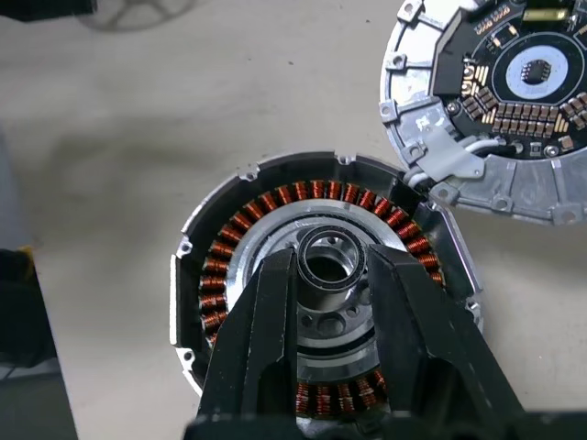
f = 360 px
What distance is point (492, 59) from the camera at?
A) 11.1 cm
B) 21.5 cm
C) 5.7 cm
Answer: A
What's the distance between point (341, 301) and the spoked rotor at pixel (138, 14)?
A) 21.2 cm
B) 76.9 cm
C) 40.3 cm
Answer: A
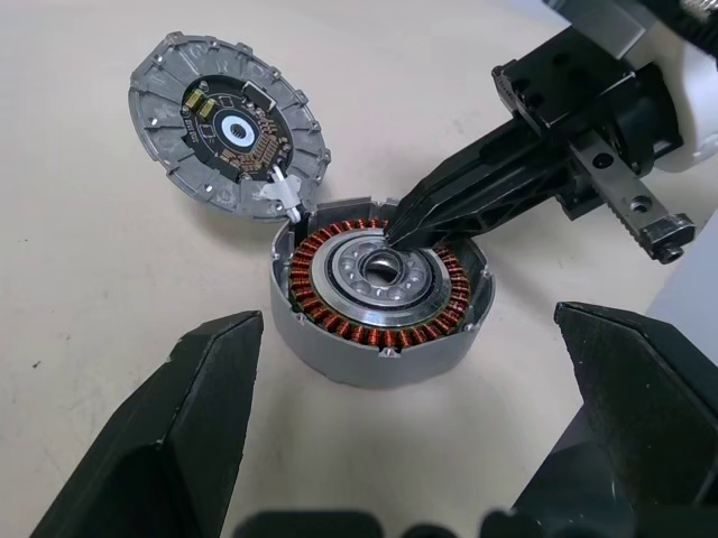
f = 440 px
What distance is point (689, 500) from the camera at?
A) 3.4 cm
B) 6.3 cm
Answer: B
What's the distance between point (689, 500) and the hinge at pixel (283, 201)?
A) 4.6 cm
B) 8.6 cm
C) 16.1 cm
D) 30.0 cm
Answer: C
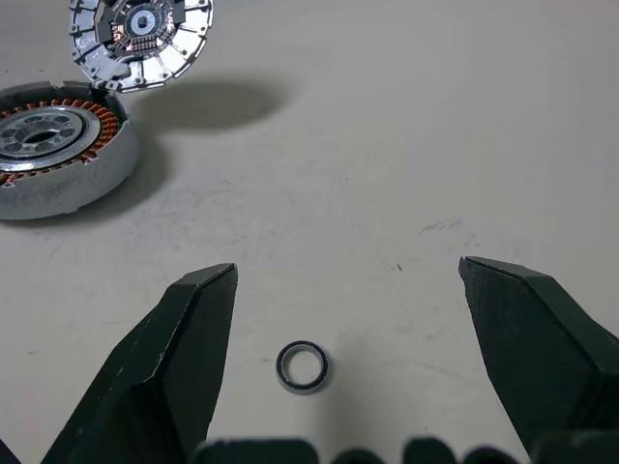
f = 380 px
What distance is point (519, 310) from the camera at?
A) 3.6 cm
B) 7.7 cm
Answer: B
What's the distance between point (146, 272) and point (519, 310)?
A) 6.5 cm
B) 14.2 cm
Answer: B
